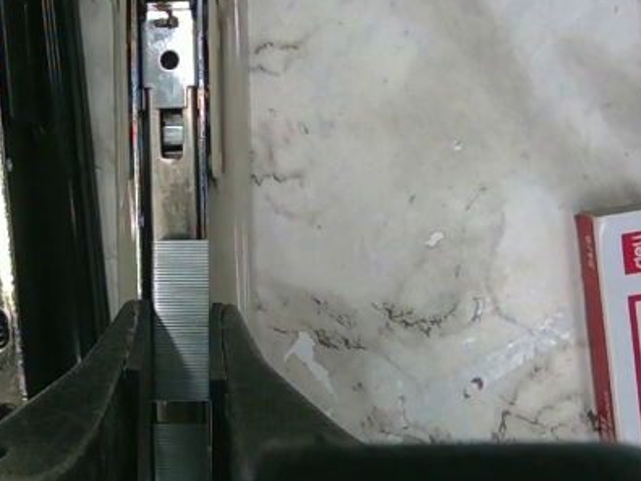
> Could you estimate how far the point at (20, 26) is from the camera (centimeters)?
approximately 14.9 centimeters
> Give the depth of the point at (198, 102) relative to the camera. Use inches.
approximately 5.9 inches
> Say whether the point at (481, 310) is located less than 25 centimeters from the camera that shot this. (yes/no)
yes
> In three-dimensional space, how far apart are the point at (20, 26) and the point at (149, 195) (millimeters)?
approximately 49 millimeters
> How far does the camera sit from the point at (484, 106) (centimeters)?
approximately 18.0 centimeters
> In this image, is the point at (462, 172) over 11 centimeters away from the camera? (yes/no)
yes
